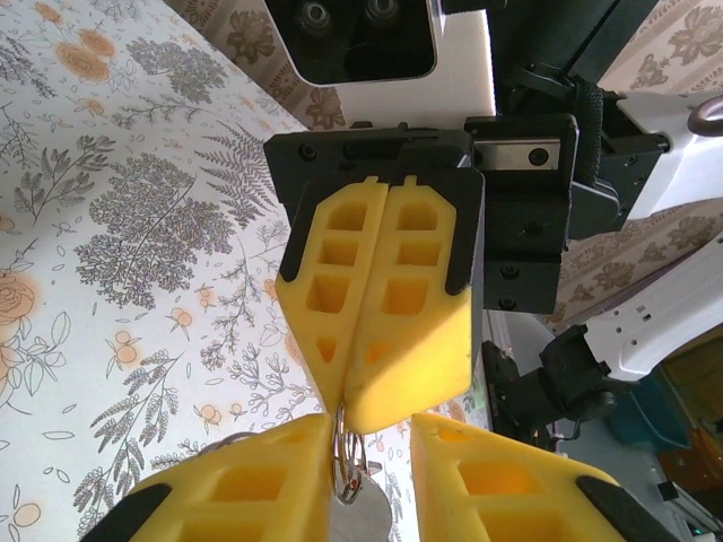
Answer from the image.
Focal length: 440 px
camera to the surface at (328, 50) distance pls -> Around 120 mm.
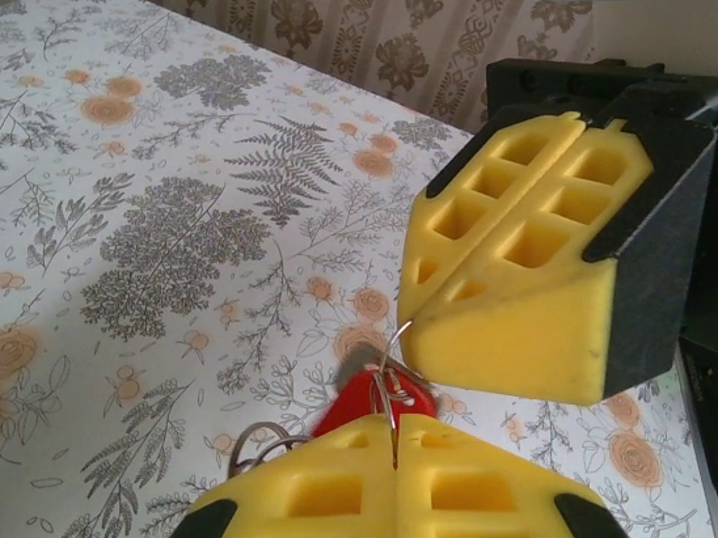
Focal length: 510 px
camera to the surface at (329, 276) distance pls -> Around 383 mm.
